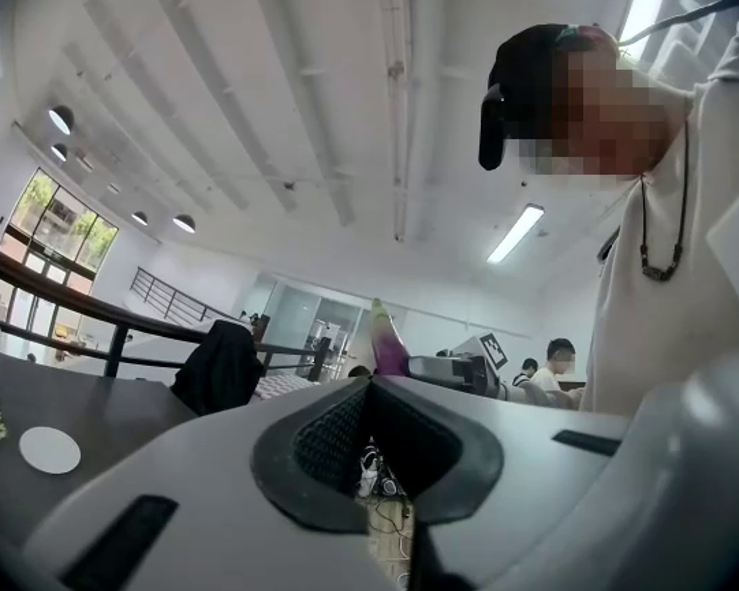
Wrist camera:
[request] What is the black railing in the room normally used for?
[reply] It is normally used to keep people from falling over an edge.
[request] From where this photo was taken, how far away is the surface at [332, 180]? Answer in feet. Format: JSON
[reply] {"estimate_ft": 9.8}
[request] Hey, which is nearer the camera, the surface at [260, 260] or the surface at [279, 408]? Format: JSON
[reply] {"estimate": "surface at [279, 408]"}
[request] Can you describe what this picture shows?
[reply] A gripper's wide-angle view of a bright white room shows a dark table with a white disc, a purple and green object, black railings, and a person in a cap and light top standing close by on the right.
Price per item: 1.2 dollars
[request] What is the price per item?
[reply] 1.2 dollars
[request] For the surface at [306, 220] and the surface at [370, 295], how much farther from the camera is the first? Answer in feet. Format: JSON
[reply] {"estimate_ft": 2.3}
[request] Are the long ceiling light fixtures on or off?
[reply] The long ceiling lights are on.
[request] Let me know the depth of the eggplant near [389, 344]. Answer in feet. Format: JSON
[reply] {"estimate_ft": 0.8}
